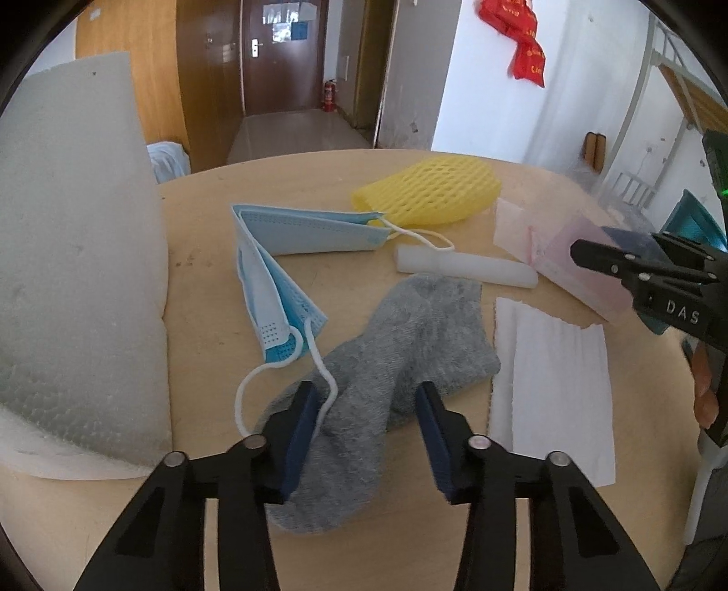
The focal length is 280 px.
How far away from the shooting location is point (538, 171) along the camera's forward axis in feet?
1.16

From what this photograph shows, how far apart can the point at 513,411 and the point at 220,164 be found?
2.22m

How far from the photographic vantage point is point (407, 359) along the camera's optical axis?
0.12 meters

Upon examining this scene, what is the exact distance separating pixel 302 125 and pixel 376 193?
3.02 metres

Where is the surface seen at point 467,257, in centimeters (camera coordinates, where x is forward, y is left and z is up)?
(18.0, -7.0, 3.9)

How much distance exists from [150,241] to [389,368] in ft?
0.46

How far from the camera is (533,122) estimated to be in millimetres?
1193

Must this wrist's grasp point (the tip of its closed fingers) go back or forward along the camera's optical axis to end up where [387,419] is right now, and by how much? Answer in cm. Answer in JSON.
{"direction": "back", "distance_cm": 2.7}

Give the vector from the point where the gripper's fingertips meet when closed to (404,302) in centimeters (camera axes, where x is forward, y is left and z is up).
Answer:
(1.6, -2.1, 4.2)

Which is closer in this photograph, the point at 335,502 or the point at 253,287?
the point at 335,502

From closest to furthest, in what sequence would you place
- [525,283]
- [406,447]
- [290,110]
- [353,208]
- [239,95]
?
[406,447], [525,283], [353,208], [239,95], [290,110]

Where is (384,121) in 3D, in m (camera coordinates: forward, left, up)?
(1.719, -0.141, 1.453)

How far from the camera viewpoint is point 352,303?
15.7cm

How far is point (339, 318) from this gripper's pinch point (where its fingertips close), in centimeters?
4.1

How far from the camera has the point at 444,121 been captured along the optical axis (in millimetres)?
1167

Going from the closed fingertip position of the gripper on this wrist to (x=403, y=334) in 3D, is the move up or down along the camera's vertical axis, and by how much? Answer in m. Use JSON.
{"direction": "up", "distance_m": 0.026}

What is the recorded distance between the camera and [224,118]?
1661 millimetres

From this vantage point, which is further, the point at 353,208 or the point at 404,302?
the point at 353,208

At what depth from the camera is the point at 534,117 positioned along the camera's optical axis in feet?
3.81

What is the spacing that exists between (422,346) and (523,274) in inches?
4.52

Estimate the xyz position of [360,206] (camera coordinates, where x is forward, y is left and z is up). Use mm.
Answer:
(201, 4, 83)

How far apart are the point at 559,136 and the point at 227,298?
7.192 ft

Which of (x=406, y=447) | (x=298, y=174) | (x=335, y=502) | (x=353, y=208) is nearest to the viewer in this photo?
(x=335, y=502)

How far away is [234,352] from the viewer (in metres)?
0.13

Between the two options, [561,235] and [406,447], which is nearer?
[406,447]

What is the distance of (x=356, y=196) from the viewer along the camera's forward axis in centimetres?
20.1

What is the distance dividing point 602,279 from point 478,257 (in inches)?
4.26
